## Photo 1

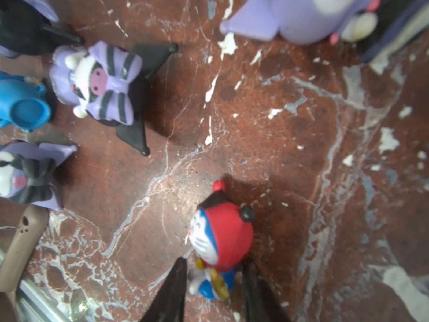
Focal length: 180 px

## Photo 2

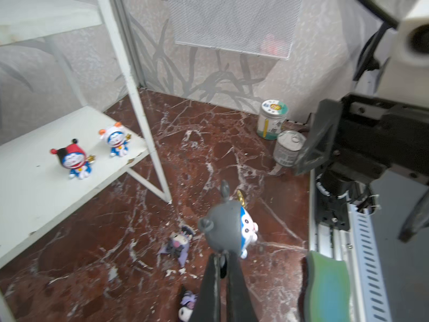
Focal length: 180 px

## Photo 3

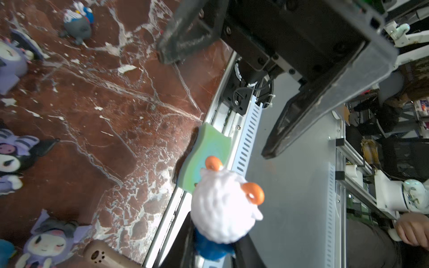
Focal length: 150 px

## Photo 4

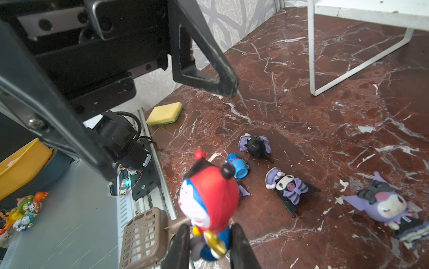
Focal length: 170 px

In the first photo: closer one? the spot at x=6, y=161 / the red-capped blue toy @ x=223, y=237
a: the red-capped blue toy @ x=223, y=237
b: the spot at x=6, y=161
a
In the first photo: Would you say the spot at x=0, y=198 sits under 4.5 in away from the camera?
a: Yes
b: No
b
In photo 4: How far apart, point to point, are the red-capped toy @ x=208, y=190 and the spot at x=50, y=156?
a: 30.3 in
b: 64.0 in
a
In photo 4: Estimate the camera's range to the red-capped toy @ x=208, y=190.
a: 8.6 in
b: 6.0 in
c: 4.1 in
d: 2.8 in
d
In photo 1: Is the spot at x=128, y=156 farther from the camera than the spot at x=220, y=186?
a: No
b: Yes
b
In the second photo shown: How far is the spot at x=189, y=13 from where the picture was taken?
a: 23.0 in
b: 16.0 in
a
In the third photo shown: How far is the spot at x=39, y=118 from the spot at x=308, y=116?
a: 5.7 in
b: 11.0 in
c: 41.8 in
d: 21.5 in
b
